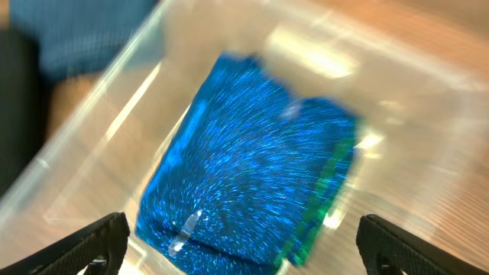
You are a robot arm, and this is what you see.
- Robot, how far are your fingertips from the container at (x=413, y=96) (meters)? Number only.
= 0.321
